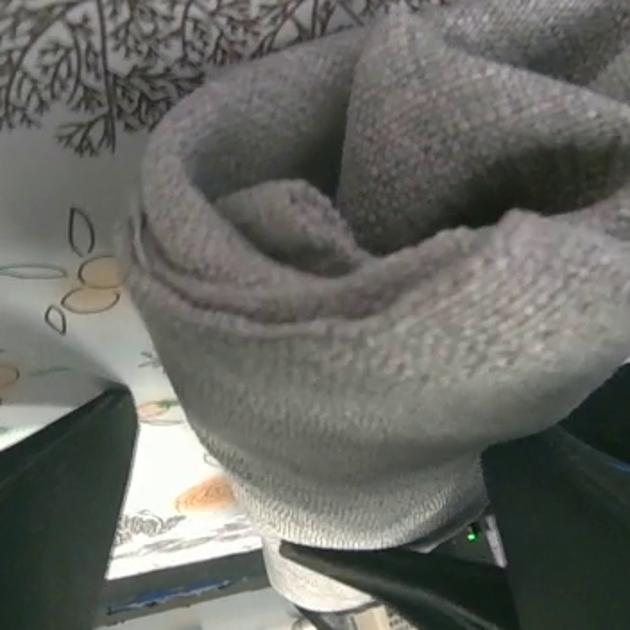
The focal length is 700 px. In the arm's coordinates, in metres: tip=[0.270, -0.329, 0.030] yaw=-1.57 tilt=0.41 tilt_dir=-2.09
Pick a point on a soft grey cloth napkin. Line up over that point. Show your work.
Soft grey cloth napkin: at (414, 226)
Where the gripper would land: (283, 354)
Gap right in the picture ≈ 0.013 m
Gap up in the picture ≈ 0.067 m
Picture right, in the arm's axes = (cos(yaw), sin(yaw)) = (cos(-1.57), sin(-1.57)) = (0.001, -1.000)
Picture up, in the arm's axes = (-sin(yaw), cos(yaw)) = (1.000, 0.001)
Move = gap right × picture right + gap up × picture up = 0.013 × (0.001, -1.000) + 0.067 × (1.000, 0.001) = (0.067, -0.013) m
New position = tip + move = (0.270, -0.329) + (0.067, -0.013) = (0.337, -0.342) m
Length of the move = √(0.067² + (-0.013)²) = 0.068 m
Lined up already (within 0.02 m)? 0.068 ≥ 0.02, so no
